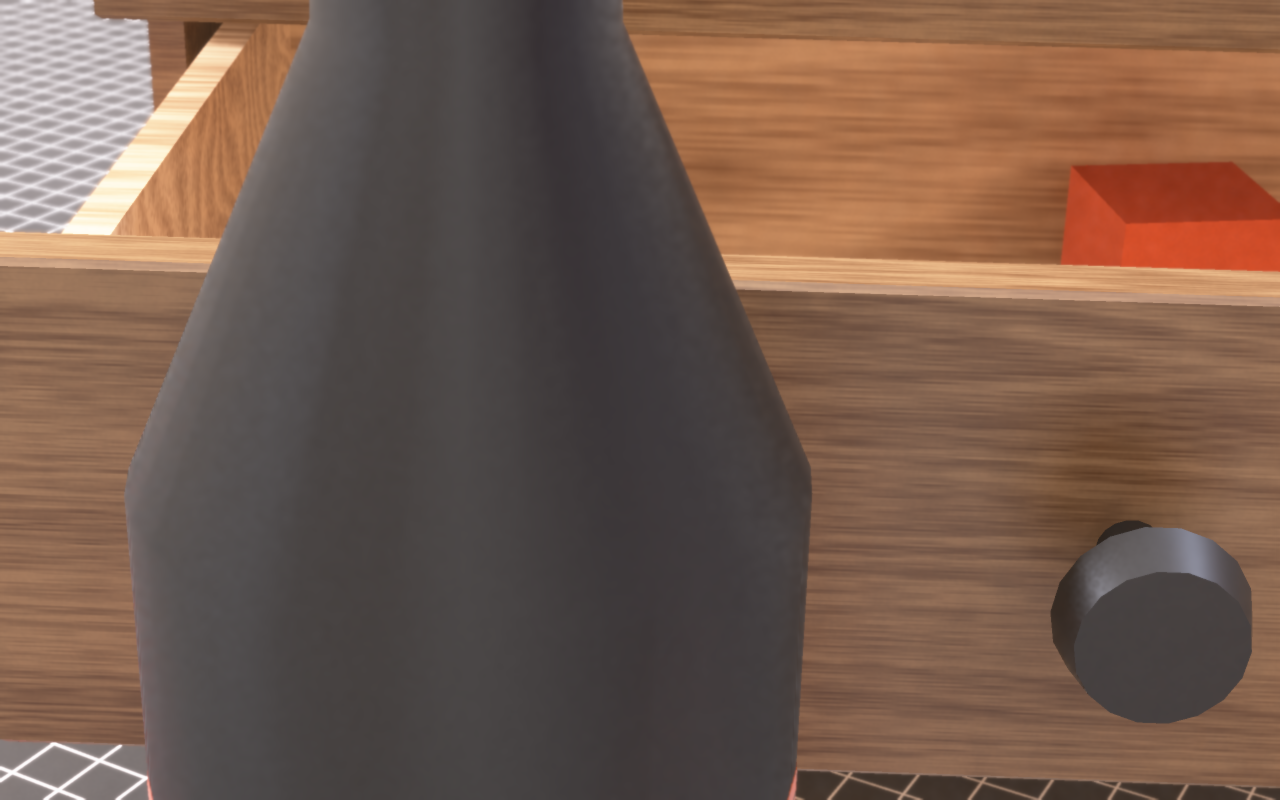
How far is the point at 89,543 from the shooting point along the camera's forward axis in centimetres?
33.6

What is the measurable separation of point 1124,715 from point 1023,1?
135mm

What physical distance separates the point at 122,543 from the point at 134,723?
3.2 centimetres

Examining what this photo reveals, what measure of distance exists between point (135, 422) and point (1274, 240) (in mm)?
252

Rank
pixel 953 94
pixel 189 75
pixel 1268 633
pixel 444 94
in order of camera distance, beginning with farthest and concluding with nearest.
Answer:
pixel 953 94 > pixel 189 75 > pixel 1268 633 > pixel 444 94

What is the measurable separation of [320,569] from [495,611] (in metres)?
0.018

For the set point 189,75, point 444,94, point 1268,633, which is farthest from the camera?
point 189,75

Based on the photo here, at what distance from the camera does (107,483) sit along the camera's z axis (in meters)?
0.332

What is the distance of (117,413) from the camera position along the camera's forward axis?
0.327m

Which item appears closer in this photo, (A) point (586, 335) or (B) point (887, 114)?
(A) point (586, 335)

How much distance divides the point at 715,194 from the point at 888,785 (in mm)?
145

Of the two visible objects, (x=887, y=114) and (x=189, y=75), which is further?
(x=887, y=114)

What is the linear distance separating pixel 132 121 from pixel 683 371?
2.552 ft

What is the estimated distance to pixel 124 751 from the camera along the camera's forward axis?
52.9 cm

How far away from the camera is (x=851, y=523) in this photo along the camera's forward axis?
33.0 cm

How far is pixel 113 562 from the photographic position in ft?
1.107

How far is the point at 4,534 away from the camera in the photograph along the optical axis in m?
0.336

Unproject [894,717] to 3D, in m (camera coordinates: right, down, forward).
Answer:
(0.039, 0.048, 0.344)

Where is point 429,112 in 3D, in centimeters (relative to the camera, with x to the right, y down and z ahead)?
(-2.0, -2.8, 21.6)

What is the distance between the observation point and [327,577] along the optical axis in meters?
0.219

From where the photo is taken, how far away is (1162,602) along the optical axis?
302mm

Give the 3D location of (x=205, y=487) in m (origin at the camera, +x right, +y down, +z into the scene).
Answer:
(-0.044, 0.009, 0.227)

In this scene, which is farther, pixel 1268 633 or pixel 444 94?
pixel 1268 633
